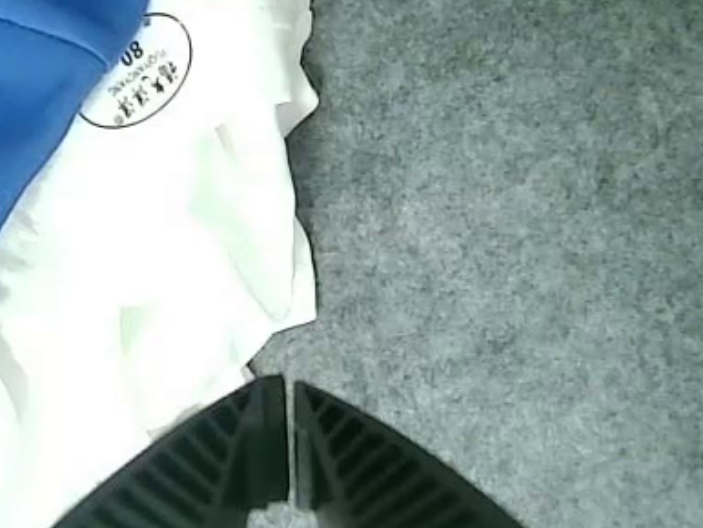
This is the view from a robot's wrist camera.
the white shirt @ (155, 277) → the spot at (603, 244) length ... 12 cm.
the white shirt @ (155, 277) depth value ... 20 cm.
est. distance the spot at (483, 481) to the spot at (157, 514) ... 16 cm.
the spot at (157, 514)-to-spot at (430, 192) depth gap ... 12 cm.
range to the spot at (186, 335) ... 20 cm.
